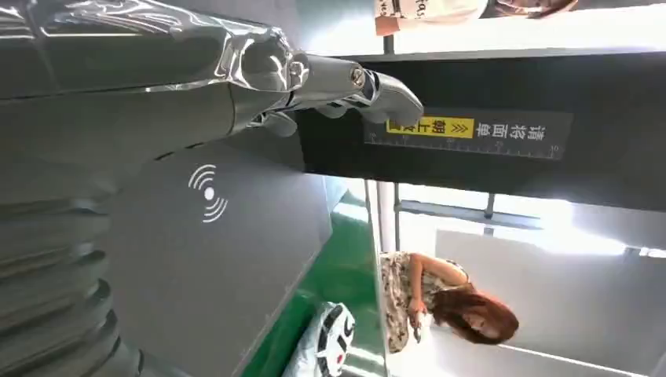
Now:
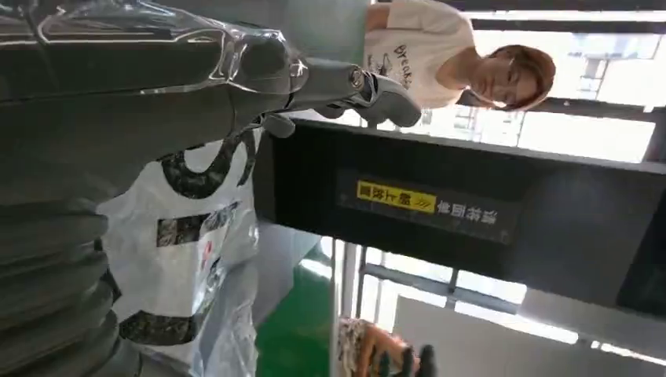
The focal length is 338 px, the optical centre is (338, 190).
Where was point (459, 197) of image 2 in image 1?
[499, 116]
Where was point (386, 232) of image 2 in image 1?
[421, 164]
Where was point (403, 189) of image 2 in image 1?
[436, 117]
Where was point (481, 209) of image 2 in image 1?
[525, 126]
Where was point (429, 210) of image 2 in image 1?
[468, 135]
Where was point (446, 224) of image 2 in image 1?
[487, 147]
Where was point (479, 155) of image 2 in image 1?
[519, 65]
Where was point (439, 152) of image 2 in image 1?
[473, 68]
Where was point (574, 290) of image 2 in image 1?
[635, 199]
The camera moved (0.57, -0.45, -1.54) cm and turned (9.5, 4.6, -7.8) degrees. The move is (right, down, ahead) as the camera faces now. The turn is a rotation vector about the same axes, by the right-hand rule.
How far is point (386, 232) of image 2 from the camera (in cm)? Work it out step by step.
Same point in image 1: (421, 164)
Lens distortion: small
Corrected for the turn = (421, 164) rotated by (-9.5, -4.6, 7.8) degrees = (392, 230)
Parallax in x = 392 - 386 = 6 px, too small to triangulate
Depth by eye: about 40.6 cm
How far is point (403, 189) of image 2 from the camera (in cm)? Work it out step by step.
Same point in image 1: (436, 117)
Lens distortion: small
Corrected for the turn = (436, 117) rotated by (-9.5, -4.6, 7.8) degrees = (411, 186)
Parallax in x = 411 - 403 = 8 px, too small to triangulate
Depth by eye: about 38.4 cm
